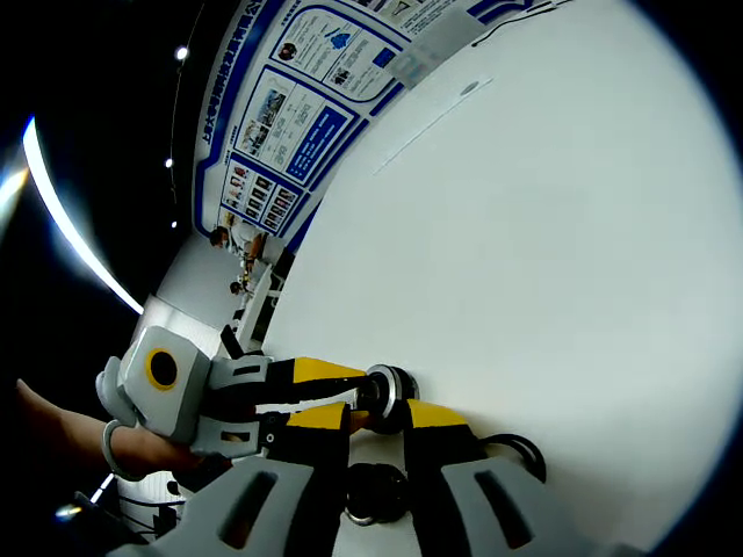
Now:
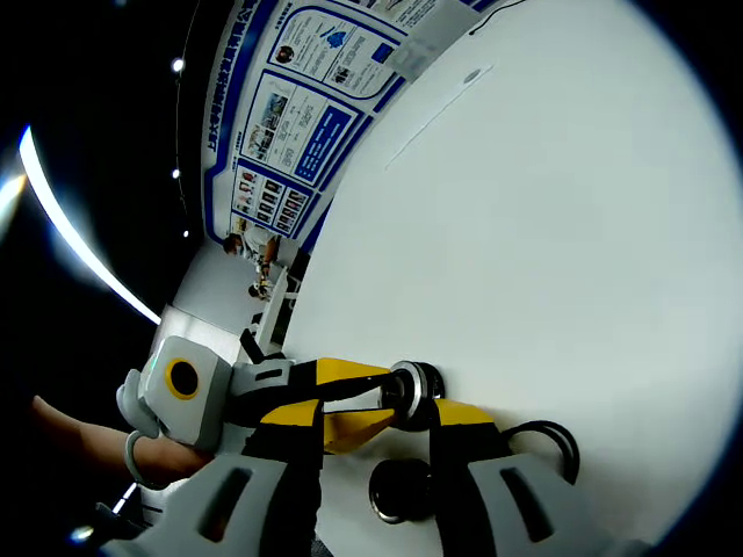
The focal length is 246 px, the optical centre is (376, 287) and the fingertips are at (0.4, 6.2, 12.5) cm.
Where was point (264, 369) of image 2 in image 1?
[242, 365]
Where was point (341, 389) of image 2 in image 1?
[318, 388]
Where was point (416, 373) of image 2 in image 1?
[391, 376]
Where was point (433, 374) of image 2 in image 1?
[408, 379]
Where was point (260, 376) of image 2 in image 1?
[238, 371]
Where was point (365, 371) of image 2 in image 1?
[341, 373]
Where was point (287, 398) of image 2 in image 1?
[264, 395]
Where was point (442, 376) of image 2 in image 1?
[418, 381]
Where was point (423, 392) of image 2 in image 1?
[397, 395]
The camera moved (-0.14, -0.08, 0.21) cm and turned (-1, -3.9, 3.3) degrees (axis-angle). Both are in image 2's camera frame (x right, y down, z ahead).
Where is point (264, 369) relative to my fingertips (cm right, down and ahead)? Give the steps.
In image 1: (242, 365)
Lens distortion: too large to triangulate
Depth by eye: about 16.7 cm
Right of the camera: about -8.6 cm
Down from the camera: about 6.3 cm
Offset = (right, down, depth) - fingertips = (-8.6, 6.3, 16.7) - (0.4, 6.2, 12.5) = (-9.0, 0.1, 4.2) cm
Between the fingers? no
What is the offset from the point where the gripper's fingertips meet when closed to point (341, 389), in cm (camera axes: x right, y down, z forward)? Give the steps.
In image 1: (318, 388)
Lens distortion: small
Without the rotation = (318, 388) rotated by (1, 3.9, -3.3) degrees = (341, 384)
Parallax in y = 384 - 389 = -5 px, too small to triangulate
Depth by eye: about 14.5 cm
Right of the camera: about -2.2 cm
Down from the camera: about 6.5 cm
Offset = (right, down, depth) - fingertips = (-2.2, 6.5, 14.5) - (0.4, 6.2, 12.5) = (-2.6, 0.3, 2.0) cm
Between the fingers? no
